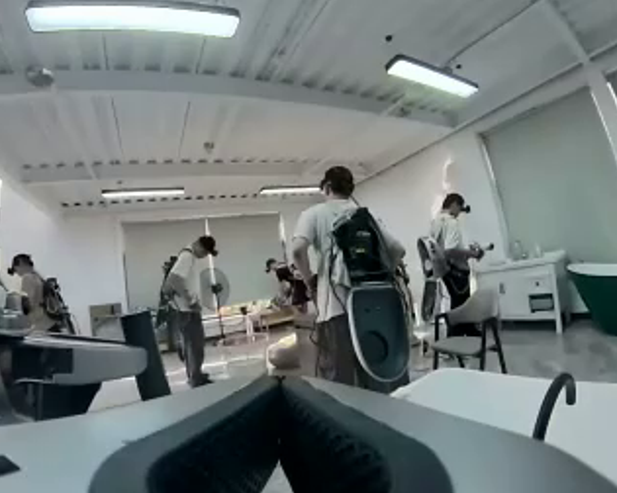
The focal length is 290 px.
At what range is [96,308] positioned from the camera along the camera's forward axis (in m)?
4.440

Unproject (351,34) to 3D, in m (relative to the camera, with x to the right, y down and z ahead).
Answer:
(0.389, -1.737, 2.108)

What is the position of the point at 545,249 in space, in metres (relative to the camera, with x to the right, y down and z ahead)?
(2.983, 0.064, 3.251)

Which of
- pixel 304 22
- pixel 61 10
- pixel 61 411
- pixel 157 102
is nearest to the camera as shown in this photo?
pixel 61 411

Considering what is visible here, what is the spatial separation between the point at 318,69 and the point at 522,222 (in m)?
3.177

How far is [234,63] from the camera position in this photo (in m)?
2.212

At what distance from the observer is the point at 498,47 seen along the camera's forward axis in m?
2.415

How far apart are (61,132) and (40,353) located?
3.655 metres

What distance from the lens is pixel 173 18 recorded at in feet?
4.141

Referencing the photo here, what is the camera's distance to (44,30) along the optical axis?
3.239 feet

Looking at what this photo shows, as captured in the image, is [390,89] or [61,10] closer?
[61,10]

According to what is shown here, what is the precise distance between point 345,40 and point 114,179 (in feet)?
11.125

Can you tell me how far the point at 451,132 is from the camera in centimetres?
396.9

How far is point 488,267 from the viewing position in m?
3.440

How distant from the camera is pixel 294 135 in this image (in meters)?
3.829

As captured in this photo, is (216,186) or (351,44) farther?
(216,186)

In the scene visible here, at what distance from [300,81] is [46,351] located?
3027mm

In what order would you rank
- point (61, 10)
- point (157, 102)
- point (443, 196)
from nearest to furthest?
point (61, 10) → point (157, 102) → point (443, 196)

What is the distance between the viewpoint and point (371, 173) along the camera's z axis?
5419 millimetres

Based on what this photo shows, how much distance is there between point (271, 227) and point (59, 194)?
3.870 m

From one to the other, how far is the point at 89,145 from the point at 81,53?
163.2 centimetres

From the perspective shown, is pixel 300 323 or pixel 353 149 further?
pixel 353 149

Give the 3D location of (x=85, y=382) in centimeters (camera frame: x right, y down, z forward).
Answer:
(-15.9, 10.2, 17.0)
